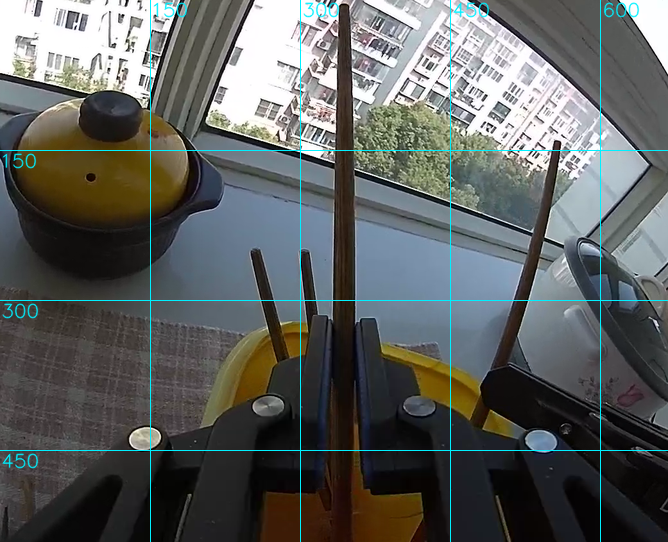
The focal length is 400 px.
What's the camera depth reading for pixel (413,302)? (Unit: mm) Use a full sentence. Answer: The camera sees pixel (413,302) at a depth of 457 mm.
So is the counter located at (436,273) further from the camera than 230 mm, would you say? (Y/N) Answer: Y
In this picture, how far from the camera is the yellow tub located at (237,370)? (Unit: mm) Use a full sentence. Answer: Judging by eye, the yellow tub located at (237,370) is 142 mm from the camera.
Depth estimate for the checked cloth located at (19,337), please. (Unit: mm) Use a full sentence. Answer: The estimated depth of the checked cloth located at (19,337) from the camera is 210 mm.
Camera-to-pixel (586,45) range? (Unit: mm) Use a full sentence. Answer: The distance between the lens and pixel (586,45) is 358 mm.
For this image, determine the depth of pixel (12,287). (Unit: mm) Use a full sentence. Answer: The depth of pixel (12,287) is 228 mm.
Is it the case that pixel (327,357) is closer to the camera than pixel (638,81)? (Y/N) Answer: Y
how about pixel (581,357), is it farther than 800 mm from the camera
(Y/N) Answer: N
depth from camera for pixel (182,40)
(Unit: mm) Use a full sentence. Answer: Pixel (182,40) is at a depth of 324 mm.
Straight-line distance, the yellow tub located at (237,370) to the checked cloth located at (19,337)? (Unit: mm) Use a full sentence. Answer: The distance separating the yellow tub located at (237,370) and the checked cloth located at (19,337) is roughly 198 mm.
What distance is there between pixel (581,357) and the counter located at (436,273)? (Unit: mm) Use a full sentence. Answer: distance from pixel (581,357) to the counter located at (436,273) is roughly 228 mm
